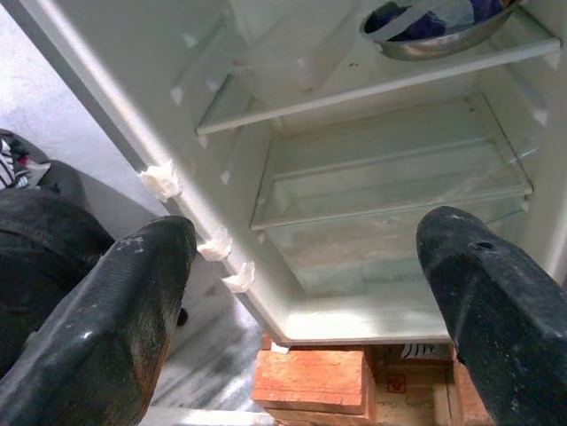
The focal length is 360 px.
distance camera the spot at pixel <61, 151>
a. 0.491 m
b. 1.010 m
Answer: b. 1.010 m
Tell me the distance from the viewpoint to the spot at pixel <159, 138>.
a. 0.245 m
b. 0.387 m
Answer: b. 0.387 m
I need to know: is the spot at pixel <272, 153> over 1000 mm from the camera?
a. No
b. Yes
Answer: a. No
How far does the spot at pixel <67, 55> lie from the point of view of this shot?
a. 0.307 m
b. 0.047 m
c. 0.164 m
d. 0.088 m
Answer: a. 0.307 m
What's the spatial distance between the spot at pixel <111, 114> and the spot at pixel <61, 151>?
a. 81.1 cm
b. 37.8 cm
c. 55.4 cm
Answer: a. 81.1 cm
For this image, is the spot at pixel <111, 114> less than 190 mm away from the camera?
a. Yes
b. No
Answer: b. No
